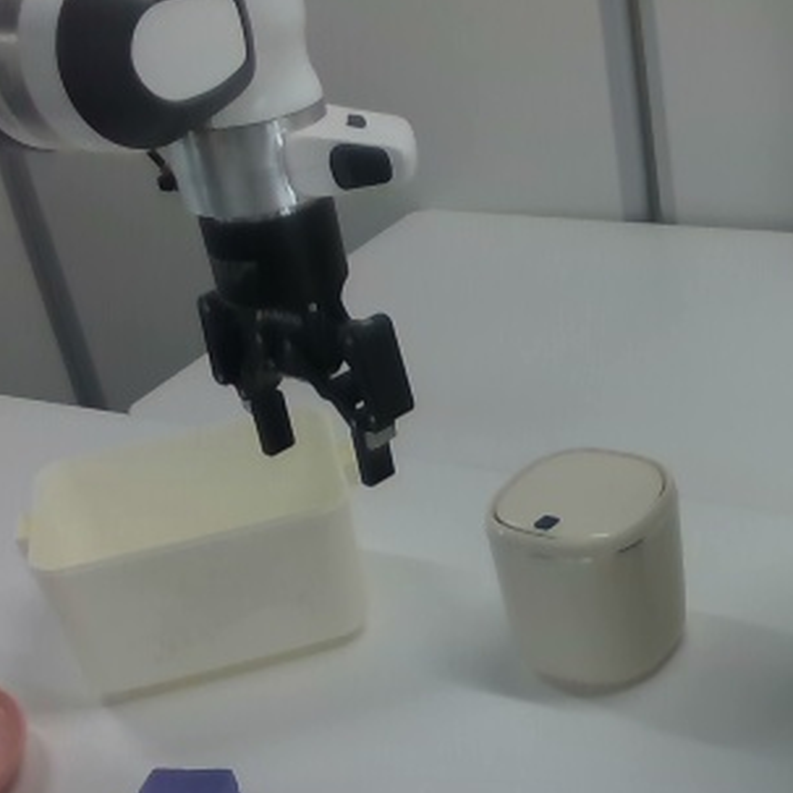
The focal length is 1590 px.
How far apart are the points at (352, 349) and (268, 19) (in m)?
0.176
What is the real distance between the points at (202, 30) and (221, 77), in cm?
2.3
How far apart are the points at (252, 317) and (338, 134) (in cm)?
13.5
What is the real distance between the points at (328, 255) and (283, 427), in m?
0.145
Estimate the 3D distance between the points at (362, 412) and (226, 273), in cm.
10.6
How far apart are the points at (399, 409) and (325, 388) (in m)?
0.043
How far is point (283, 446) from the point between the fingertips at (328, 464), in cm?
4.3
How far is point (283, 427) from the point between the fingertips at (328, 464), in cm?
4.5
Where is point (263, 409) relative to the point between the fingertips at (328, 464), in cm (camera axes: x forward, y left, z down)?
0.5, 4.1, -3.4
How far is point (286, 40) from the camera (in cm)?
82.1
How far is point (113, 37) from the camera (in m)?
0.720
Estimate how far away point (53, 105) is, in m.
0.736
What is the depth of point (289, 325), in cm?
90.6
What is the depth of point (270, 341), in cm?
92.1
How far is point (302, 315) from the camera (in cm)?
89.3
